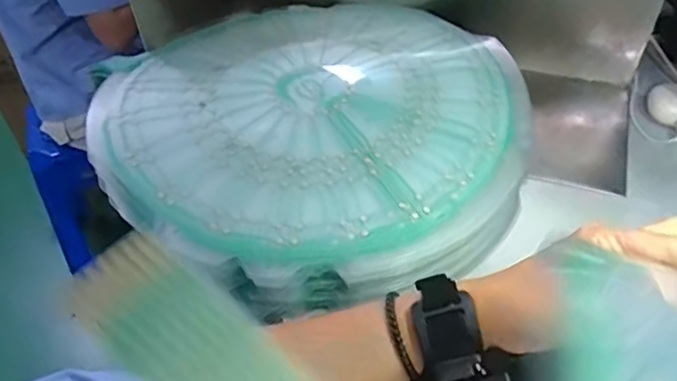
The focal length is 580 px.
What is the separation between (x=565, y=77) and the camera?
63.6 centimetres

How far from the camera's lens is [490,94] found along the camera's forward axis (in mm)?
509

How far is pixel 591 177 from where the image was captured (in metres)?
0.56

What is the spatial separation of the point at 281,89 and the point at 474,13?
0.777ft

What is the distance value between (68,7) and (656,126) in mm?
939

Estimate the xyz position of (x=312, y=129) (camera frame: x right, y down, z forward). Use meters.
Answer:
(-0.021, -0.049, 0.476)

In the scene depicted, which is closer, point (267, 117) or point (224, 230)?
point (224, 230)

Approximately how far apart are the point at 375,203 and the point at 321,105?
112 millimetres

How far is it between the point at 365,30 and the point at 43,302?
1.43m

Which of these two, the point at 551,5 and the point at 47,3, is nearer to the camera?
the point at 551,5

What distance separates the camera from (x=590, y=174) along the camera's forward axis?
1.853 ft

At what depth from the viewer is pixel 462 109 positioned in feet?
1.63

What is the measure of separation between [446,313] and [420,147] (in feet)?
0.57

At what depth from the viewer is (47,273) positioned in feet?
5.89

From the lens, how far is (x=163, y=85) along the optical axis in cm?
53.7

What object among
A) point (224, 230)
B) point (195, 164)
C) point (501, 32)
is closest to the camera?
point (224, 230)

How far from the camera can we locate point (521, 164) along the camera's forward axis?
46.6cm

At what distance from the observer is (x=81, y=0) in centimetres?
102.5

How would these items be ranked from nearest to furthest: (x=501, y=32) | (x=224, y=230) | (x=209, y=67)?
(x=224, y=230)
(x=209, y=67)
(x=501, y=32)

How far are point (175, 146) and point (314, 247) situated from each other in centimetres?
15.1

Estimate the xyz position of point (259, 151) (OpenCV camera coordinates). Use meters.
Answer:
(-0.063, -0.031, 0.466)

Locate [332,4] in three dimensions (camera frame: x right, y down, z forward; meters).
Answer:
(-0.006, -0.204, 0.648)

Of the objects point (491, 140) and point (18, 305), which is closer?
point (491, 140)
